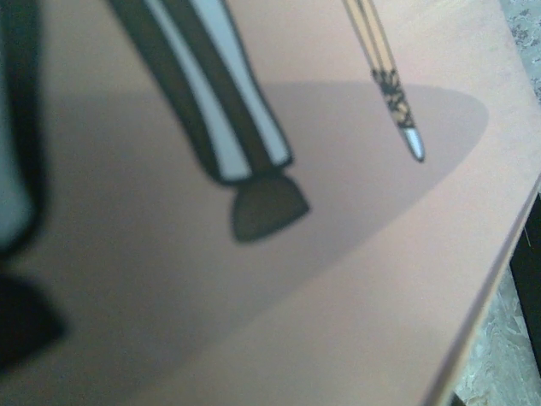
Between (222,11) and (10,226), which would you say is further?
(222,11)

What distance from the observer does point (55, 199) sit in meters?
0.09

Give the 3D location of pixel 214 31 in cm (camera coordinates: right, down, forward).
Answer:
(-2.4, -7.3, 14.2)

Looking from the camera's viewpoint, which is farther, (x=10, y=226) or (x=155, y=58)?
(x=155, y=58)

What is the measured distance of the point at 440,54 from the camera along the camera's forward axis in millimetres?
300

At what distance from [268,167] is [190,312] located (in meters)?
0.07

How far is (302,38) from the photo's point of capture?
184 millimetres

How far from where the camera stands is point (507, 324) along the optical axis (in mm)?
295

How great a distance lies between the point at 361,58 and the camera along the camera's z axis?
0.22m

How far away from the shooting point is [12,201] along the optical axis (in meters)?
0.09

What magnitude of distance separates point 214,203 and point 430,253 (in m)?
0.16

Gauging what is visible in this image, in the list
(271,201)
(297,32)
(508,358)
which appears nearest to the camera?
(271,201)

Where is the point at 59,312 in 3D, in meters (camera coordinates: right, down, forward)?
(-0.056, 0.029, 0.087)

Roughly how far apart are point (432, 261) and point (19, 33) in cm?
22.8

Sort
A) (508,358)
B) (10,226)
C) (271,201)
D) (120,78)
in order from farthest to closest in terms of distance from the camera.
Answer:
(508,358), (271,201), (120,78), (10,226)

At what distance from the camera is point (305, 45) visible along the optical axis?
18.4 cm

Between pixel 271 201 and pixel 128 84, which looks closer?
pixel 128 84

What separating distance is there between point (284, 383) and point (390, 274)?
9.3 centimetres

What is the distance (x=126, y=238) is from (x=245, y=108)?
7.6cm

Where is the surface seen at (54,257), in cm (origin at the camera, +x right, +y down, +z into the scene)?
(-5.8, 1.5, 8.9)

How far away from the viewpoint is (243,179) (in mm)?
134

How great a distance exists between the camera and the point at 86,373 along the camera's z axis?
8.8 cm

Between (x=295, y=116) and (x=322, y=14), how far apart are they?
0.271ft
